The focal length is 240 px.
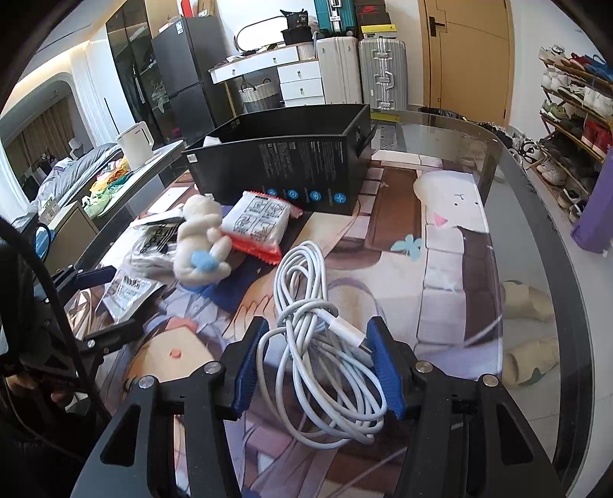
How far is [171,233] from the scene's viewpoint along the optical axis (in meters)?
0.190

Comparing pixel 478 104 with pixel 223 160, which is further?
pixel 478 104

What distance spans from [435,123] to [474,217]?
0.389m

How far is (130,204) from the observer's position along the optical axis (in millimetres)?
336

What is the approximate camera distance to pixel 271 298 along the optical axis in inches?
6.22

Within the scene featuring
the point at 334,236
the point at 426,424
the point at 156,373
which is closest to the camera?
the point at 426,424

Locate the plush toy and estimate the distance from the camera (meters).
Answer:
(199, 238), 0.151 meters

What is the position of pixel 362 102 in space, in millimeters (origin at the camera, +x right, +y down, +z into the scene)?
(351, -1292, 1525)

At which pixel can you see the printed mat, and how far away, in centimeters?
(452, 245), 16.7 centimeters

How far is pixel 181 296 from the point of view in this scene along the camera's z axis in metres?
0.170

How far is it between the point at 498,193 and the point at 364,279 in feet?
0.684

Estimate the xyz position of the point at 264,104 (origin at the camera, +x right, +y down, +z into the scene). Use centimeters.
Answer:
(-46.8, -141.7, 167.7)

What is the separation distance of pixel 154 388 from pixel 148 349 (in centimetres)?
11.8

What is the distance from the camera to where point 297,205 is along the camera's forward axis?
0.211 meters

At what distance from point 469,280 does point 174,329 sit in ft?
0.728

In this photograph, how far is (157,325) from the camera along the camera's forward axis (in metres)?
0.153

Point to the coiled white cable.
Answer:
(322, 329)

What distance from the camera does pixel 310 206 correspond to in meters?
0.208

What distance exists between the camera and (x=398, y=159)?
26.7cm

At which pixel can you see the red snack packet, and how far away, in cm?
(256, 226), 17.4 cm

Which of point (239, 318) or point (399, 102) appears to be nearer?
point (239, 318)

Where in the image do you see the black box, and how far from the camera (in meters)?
(283, 168), 0.184 meters
